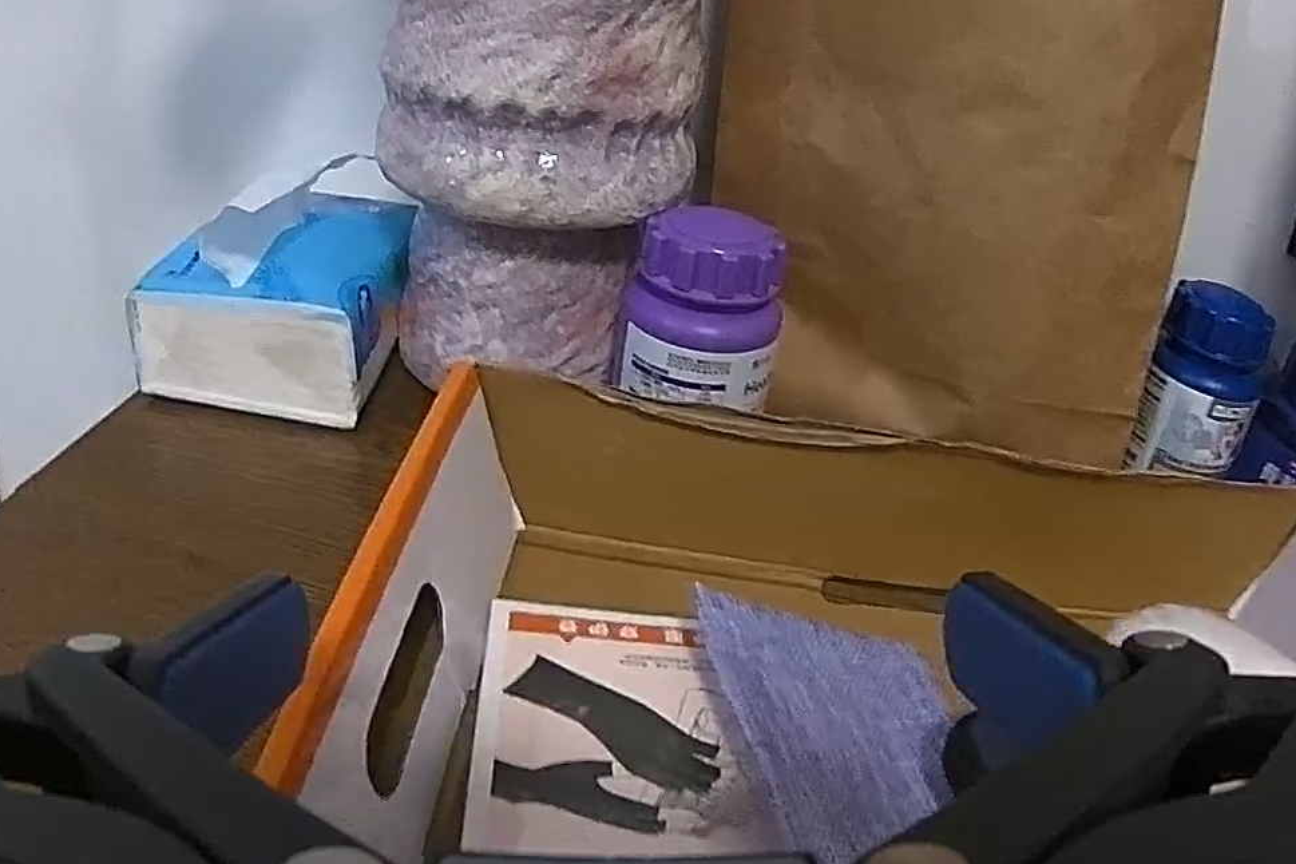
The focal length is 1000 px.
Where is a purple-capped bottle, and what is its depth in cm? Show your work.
Pixel: (698, 304)
Opposite edges: (624, 295), (781, 315)
Size in pixels = √((781 - 624)² + (315 - 295)²) = 158 px
True size ≈ 6.0 cm
Distance from the camera = focal length × true size / size in pixels = 1000 × 6.0 / 158 = 38.0 cm
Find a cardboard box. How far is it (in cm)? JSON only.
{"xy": [542, 491], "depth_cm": 33.9}
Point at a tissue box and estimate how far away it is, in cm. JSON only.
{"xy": [297, 345], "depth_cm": 38.1}
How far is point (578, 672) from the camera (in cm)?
26.4
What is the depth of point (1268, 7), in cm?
36.9
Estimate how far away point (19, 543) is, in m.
0.304
